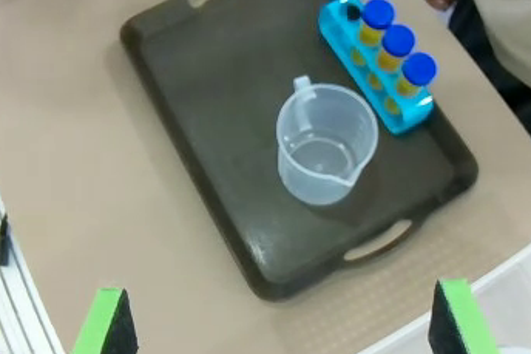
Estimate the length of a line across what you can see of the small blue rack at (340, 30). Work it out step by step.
Actual span ~ 17.5 cm
Edges: (332, 2), (418, 125)
Span in the image = sqrt((418 - 332)**2 + (125 - 2)**2) = 150 px
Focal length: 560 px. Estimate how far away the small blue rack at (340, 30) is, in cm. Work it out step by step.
Distance = focal length * actual span / span in the image = 560 * 17.5 / 150 = 65.3 cm
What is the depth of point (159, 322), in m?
0.567
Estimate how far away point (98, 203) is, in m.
0.618
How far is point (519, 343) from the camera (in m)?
0.537
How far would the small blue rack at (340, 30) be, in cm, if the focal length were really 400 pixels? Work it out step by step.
Distance = focal length * actual span / span in the image = 400 * 17.5 / 150 = 46.7 cm
